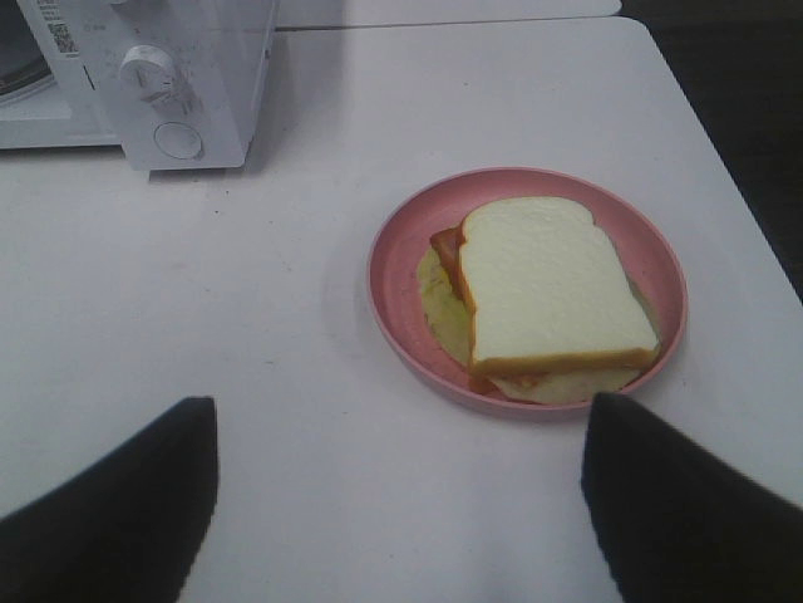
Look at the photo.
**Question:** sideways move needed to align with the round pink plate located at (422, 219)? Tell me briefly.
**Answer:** 0.9 in right.

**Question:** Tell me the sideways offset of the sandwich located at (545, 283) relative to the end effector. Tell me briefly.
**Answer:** About 3.8 in right, I think.

